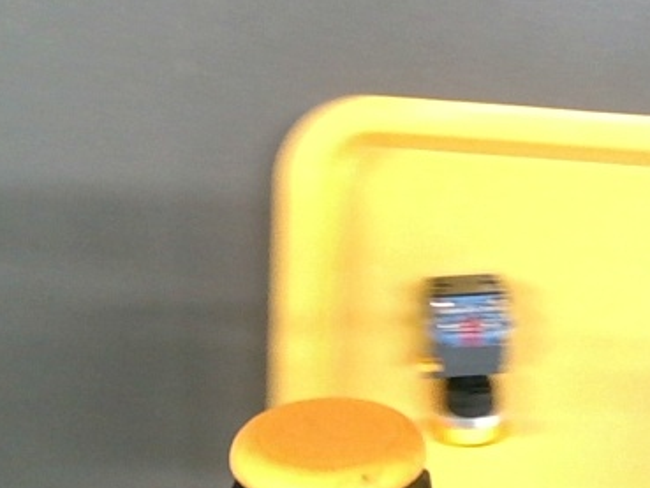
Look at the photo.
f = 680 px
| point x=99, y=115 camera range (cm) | 32 |
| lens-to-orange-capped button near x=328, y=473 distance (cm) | 12 |
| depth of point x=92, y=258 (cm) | 33 |
